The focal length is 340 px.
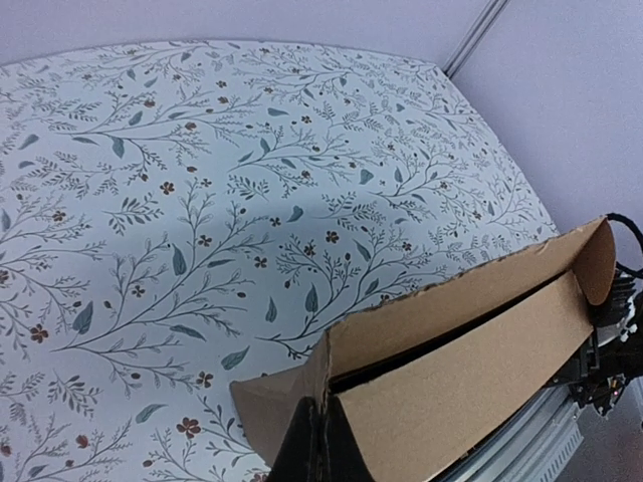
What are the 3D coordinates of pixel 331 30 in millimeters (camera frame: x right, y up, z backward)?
(26, 419, -615)

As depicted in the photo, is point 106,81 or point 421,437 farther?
point 106,81

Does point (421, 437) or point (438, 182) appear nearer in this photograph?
point (421, 437)

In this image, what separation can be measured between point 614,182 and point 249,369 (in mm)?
758

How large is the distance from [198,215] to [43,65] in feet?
1.298

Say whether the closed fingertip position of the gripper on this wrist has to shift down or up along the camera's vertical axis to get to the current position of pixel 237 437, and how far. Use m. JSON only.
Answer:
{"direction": "down", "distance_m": 0.123}

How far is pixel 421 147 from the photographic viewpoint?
564 mm

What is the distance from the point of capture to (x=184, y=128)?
1.334 ft

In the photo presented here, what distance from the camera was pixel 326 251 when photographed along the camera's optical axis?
0.388m

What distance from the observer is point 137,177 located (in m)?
0.349

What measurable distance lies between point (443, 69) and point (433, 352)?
91.9 cm

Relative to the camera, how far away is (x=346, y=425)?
0.076 metres

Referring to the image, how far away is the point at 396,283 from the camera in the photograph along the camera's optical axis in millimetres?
399

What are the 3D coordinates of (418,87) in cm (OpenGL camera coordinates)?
(22.0, 32.5, -68.5)

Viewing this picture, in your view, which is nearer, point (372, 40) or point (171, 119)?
point (171, 119)

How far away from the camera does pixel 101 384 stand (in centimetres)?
23.7

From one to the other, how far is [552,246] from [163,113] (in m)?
0.450

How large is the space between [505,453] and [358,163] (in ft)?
1.459

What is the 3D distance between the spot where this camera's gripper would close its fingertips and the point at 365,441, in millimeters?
42

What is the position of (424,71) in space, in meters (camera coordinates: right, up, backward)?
(0.261, 0.403, -0.750)

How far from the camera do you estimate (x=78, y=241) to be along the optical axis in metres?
0.290

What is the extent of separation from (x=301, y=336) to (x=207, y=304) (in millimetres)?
97

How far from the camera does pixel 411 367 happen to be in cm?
13.8

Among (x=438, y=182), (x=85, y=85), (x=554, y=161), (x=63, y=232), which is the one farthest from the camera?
(x=554, y=161)

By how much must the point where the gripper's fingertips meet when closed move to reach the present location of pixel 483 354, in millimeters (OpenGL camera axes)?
(86, -9, -64)

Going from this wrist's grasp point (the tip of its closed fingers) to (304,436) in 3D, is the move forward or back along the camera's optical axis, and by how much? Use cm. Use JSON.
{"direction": "back", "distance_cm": 2.2}

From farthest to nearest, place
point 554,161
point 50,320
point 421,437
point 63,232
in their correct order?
1. point 554,161
2. point 63,232
3. point 50,320
4. point 421,437
